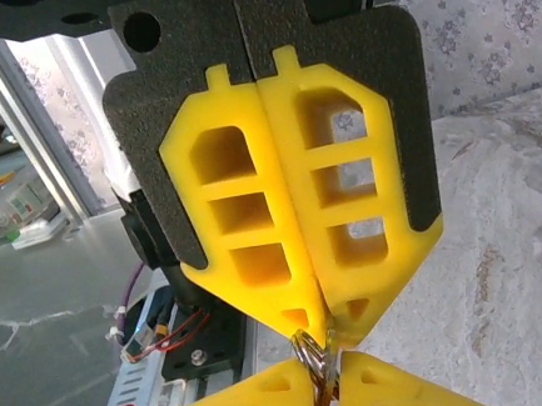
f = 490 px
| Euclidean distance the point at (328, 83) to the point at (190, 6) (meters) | 0.024 |
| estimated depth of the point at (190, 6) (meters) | 0.077 |
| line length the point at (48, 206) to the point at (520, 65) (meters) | 0.750 |
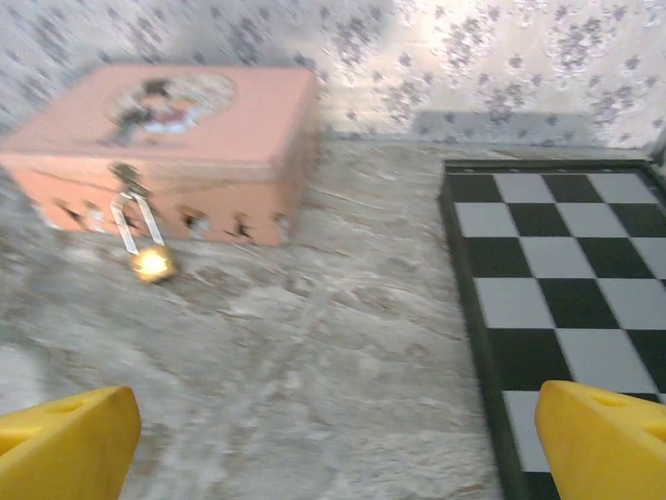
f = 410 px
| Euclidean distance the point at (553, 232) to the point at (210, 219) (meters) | 0.269 |
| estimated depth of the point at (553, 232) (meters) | 0.299 |
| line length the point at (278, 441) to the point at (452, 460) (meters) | 0.101 |
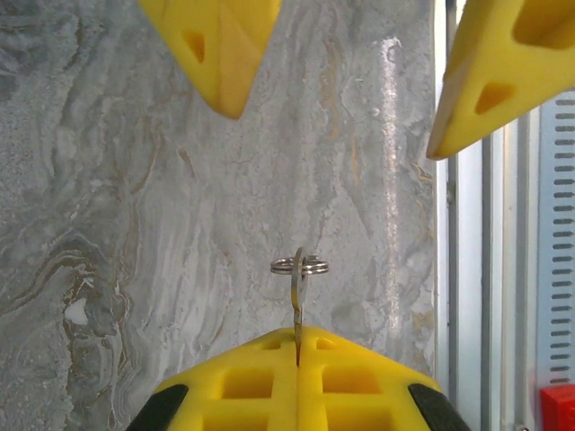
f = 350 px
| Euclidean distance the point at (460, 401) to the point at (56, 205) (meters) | 0.373 |
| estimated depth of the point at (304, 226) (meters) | 0.283 |
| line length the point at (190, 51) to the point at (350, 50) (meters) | 0.231 |
